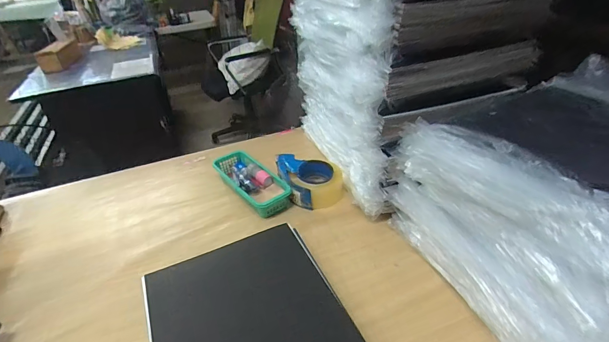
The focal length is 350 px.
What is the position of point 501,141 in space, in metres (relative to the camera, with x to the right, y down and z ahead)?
(0.213, -0.032, 0.375)

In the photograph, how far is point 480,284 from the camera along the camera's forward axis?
463 millimetres

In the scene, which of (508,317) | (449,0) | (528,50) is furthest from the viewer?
(528,50)

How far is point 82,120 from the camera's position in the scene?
7.245 feet

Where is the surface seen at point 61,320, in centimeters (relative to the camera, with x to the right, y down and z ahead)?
(-40.3, 24.7, 57.7)

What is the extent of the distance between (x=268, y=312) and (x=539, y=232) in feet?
1.16

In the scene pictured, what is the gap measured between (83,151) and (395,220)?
2247mm

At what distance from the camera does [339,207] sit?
2.497 ft

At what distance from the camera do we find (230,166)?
874 mm

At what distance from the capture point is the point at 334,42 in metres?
0.63

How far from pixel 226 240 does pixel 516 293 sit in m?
0.47

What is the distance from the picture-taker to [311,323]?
1.576 ft

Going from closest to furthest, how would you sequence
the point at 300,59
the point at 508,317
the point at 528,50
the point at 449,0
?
the point at 508,317 < the point at 449,0 < the point at 528,50 < the point at 300,59

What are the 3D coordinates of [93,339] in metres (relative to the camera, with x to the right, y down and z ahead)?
(-0.328, 0.262, 0.542)

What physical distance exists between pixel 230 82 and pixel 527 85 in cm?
235.8

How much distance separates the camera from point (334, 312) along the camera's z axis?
1.595 feet

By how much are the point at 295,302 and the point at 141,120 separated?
7.088 feet

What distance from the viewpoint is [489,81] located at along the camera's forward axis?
1.956 ft

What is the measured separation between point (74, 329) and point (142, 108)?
1974 mm

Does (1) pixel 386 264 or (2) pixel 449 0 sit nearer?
(2) pixel 449 0

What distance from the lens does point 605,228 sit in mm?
294

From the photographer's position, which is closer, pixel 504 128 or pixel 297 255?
pixel 504 128
